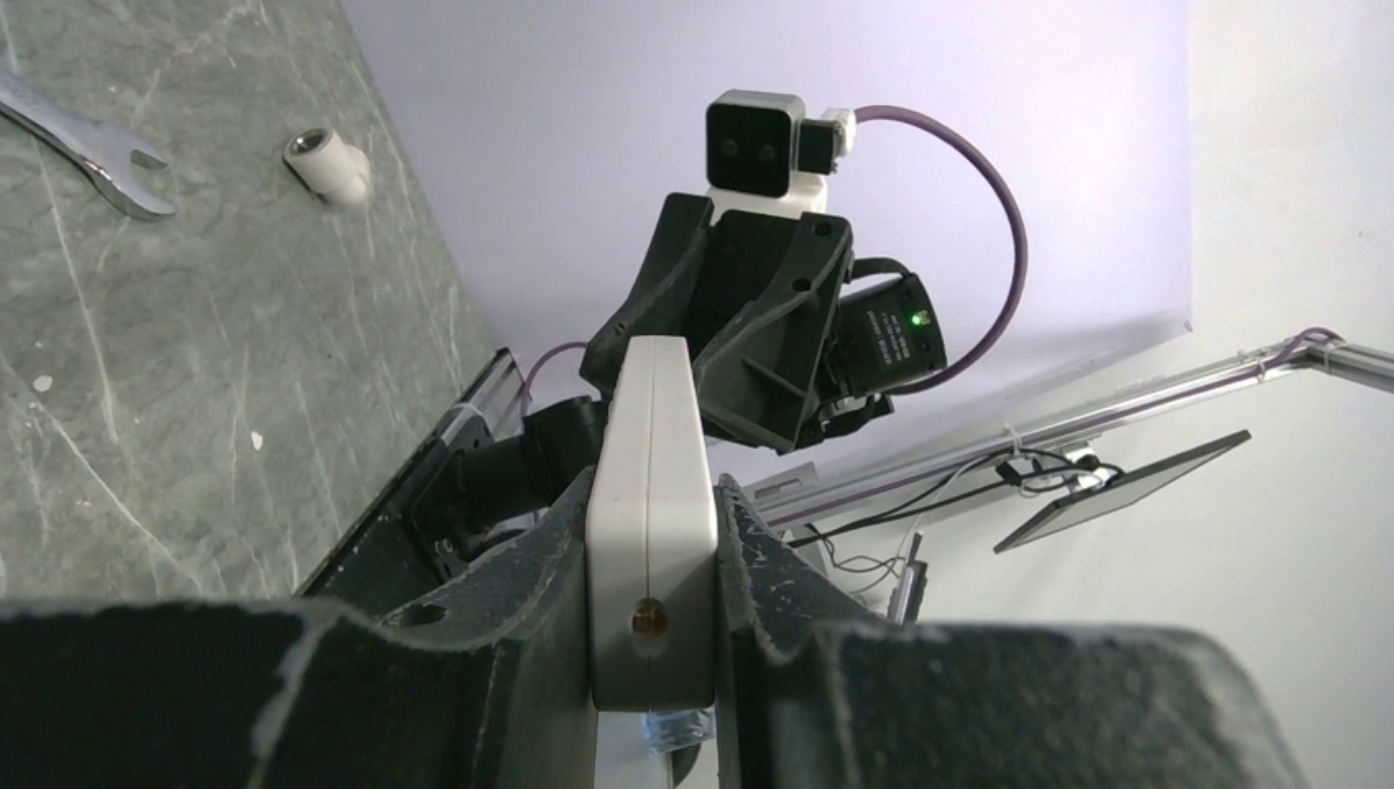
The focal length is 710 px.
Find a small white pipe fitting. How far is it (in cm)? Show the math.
Position in the image: (326, 160)
Edges: (314, 189), (346, 145)
Apparent size = sqrt((346 - 314)^2 + (189 - 145)^2) = 54 px
Actual size: about 3.8 cm
Distance = focal length * actual size / apparent size = 710 * 3.8 / 54 = 50.0 cm
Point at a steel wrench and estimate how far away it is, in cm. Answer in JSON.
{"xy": [99, 143], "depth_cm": 31.2}
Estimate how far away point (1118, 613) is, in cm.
111.1
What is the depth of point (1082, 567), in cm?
108.5
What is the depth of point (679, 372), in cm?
18.3
